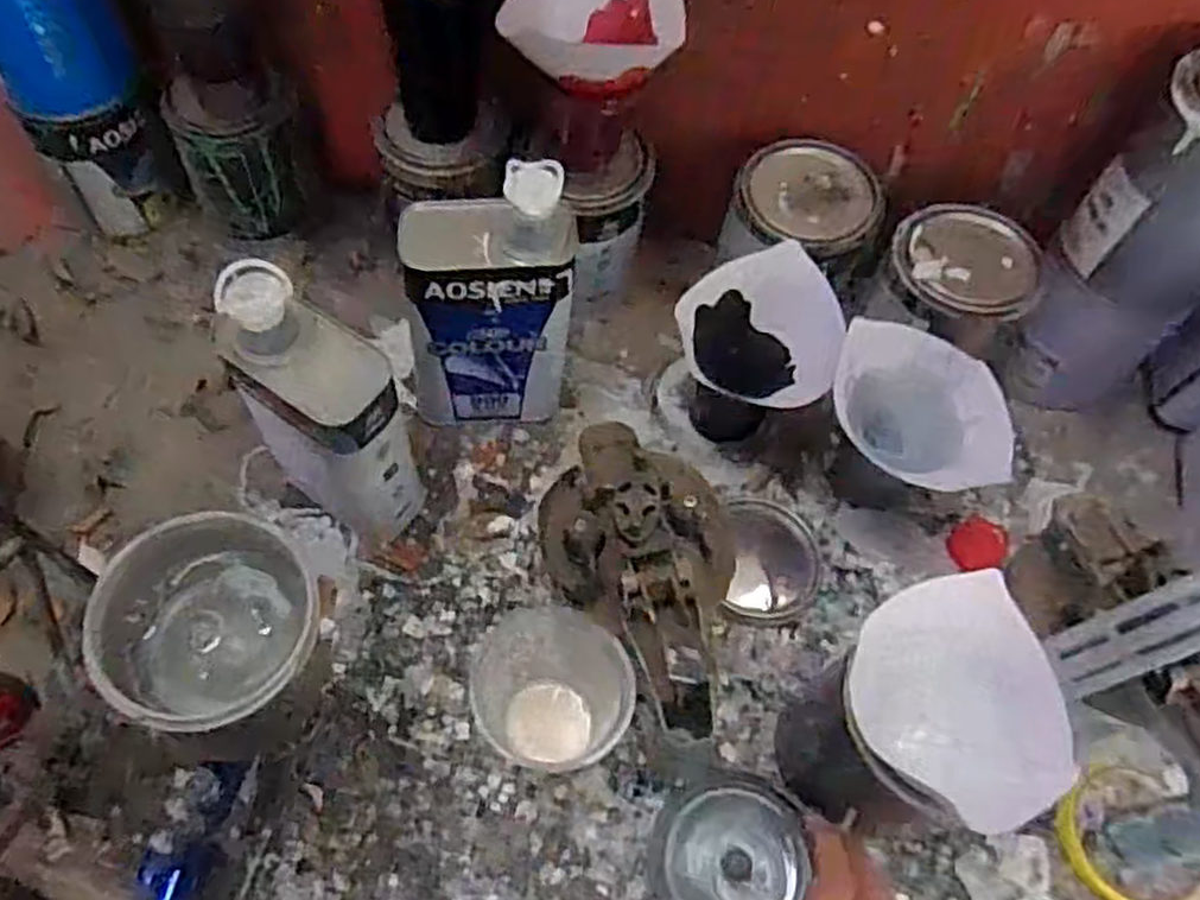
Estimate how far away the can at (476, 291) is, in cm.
62.2
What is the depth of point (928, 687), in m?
0.466
